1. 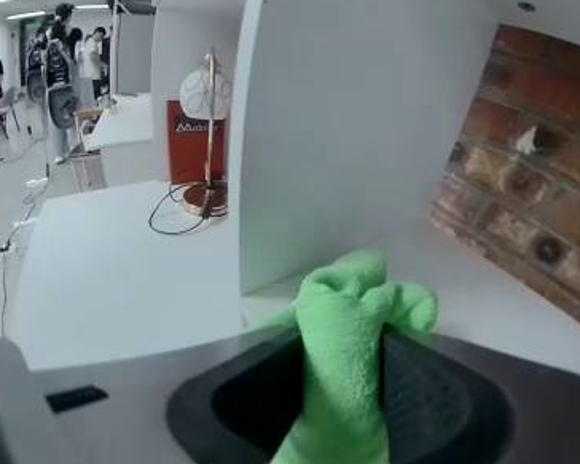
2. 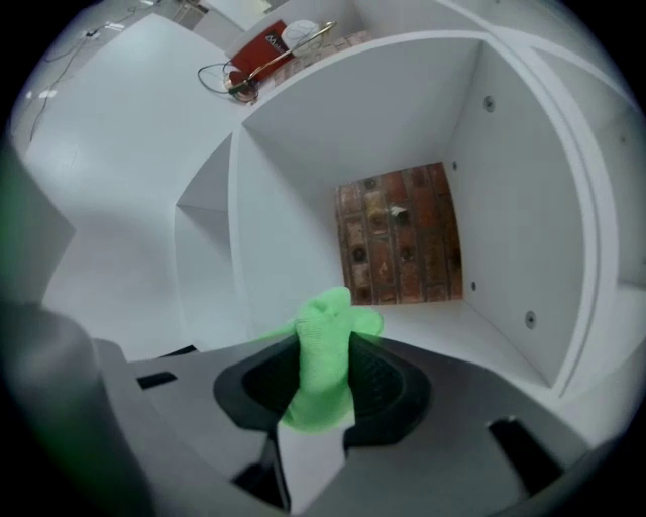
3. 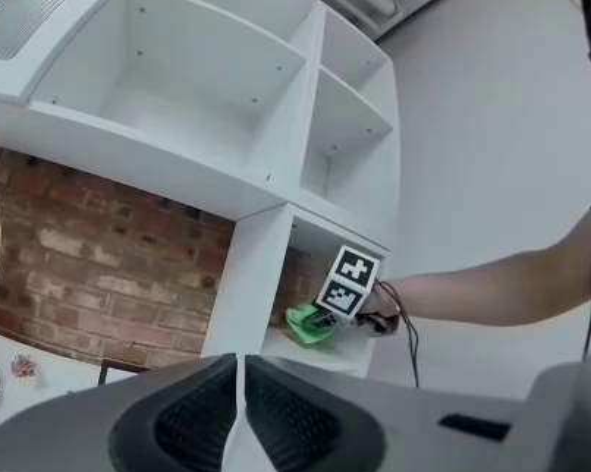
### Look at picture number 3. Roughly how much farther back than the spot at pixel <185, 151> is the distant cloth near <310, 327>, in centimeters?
Close to 18.5cm.

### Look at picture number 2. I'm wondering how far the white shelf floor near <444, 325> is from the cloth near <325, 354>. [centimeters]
Looks like 16.9cm.

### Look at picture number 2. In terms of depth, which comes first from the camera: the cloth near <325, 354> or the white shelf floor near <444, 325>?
Should be the cloth.

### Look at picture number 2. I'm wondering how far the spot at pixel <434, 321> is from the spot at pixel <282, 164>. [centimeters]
It's about 29.3cm.

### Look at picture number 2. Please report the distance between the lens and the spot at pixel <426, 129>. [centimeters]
I'd estimate 13.9cm.

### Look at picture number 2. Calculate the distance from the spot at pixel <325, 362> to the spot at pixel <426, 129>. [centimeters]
Around 27.2cm.

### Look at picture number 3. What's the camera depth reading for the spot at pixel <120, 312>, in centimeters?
The depth is 41.4cm.

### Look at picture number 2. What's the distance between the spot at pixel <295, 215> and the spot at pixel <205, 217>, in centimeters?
I'd say 25.5cm.

